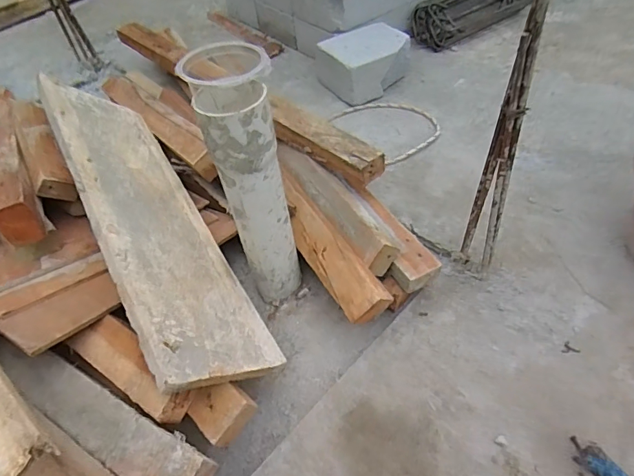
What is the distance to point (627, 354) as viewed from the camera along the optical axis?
1.954 feet

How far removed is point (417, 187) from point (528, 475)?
50.3 centimetres

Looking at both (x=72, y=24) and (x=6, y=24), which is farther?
(x=6, y=24)

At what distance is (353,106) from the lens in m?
1.033

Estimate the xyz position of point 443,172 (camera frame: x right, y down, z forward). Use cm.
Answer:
(24.9, -13.0, 86.0)

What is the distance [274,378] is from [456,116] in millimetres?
704

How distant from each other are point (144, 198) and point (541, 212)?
67.3 cm

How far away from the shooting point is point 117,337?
55.1 centimetres

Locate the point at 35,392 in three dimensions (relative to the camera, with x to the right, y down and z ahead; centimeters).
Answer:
(-35.0, 19.2, 54.3)

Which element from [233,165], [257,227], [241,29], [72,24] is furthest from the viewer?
[241,29]

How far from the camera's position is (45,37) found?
1.377 metres

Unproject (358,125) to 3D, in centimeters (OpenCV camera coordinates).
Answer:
(9.2, -25.0, 97.3)

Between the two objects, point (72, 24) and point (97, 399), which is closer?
point (97, 399)

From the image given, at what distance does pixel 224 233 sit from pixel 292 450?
13.92 inches

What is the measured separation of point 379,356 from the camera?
627 mm

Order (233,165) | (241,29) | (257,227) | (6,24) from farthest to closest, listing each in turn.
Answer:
(6,24)
(241,29)
(257,227)
(233,165)

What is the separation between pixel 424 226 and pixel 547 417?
341 mm

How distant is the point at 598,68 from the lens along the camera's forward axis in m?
1.077

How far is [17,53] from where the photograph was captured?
4.486 ft

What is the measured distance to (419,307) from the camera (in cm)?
66.9

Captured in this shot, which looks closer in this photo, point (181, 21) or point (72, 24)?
point (72, 24)

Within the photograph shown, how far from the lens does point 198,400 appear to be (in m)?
0.519

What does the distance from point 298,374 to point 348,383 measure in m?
0.078
